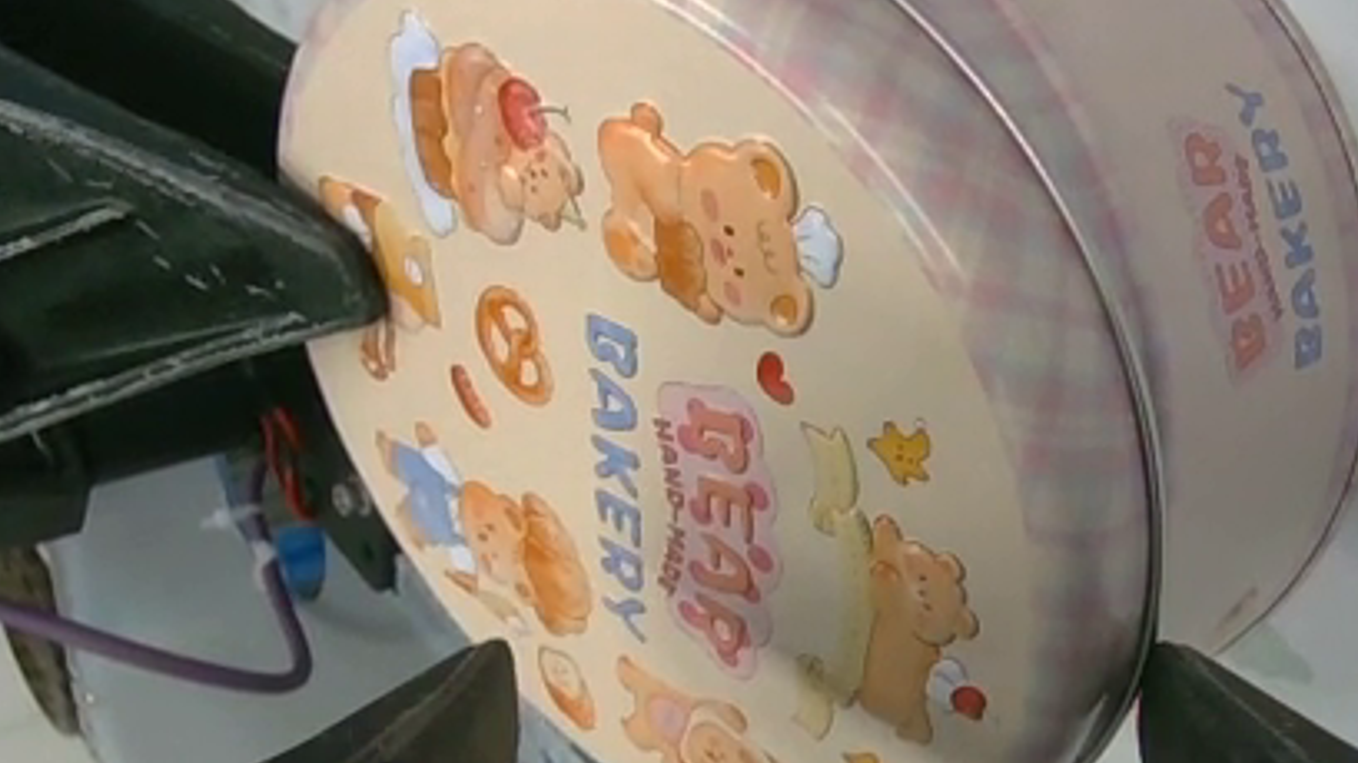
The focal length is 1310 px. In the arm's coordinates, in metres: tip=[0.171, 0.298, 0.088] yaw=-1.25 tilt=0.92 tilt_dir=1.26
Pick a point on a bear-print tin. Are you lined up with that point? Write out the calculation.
Bear-print tin: pixel (871, 343)
Spot straight below the gripper: (837, 672)
Offset right in the image ≈ 0.011 m
Offset up in the image ≈ 0.042 m
Image right, in the arm's axes = (cos(yaw), sin(yaw)) = (cos(-1.25), sin(-1.25)) = (0.315, -0.949)
Image up, in the arm's axes = (-sin(yaw), cos(yaw)) = (0.949, 0.315)
Move = offset right × image right + offset up × image up = 0.011 × (0.315, -0.949) + 0.042 × (0.949, 0.315) = (0.043, 0.003) m
Goal = tip + move = (0.171, 0.298) + (0.043, 0.003) = (0.214, 0.301) m
Length of the move = √(0.043² + 0.003²) = 0.043 m
Lined up (within 0.02 m)? 0.043 ≥ 0.02, so no
